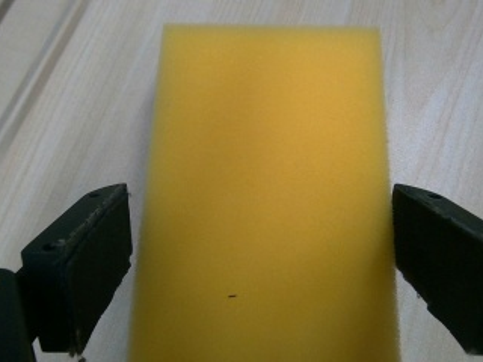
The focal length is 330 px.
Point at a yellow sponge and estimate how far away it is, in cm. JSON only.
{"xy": [264, 196], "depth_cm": 9.0}
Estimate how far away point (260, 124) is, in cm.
9.5
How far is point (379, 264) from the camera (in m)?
0.09
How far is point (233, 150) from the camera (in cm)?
9.4
